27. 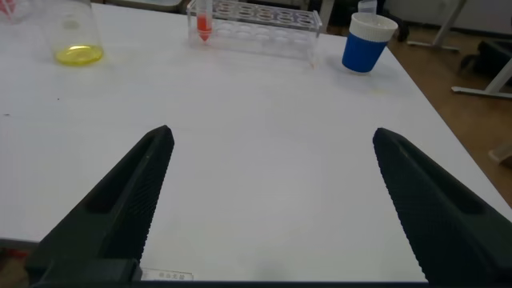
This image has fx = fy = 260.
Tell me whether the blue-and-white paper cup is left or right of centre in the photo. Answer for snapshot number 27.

Right

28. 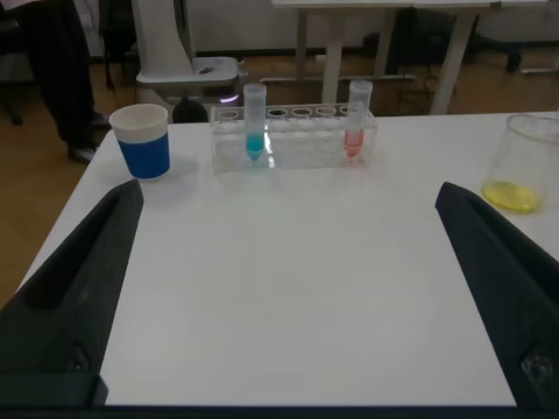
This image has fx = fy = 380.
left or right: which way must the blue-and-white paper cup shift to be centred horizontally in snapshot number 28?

Right

